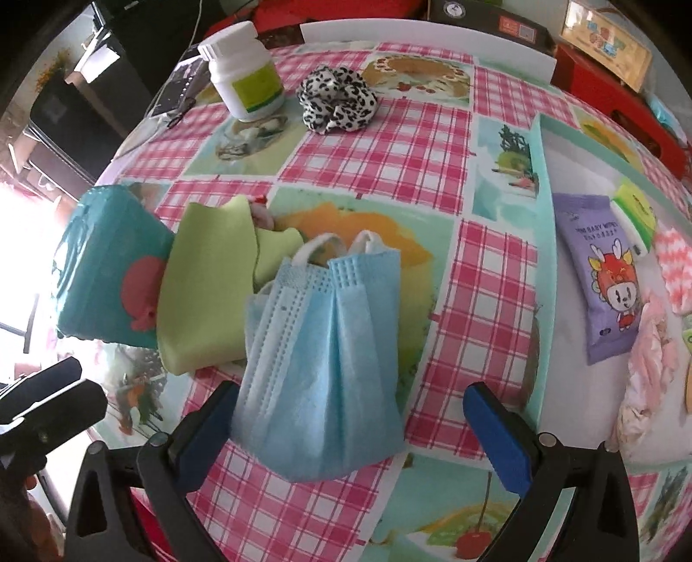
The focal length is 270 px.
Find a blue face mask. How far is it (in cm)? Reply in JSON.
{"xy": [315, 412], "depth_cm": 8.8}
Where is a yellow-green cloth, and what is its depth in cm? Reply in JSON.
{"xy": [217, 254], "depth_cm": 11.6}
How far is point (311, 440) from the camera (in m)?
0.09
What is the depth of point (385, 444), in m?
0.10
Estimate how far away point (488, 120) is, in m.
0.16
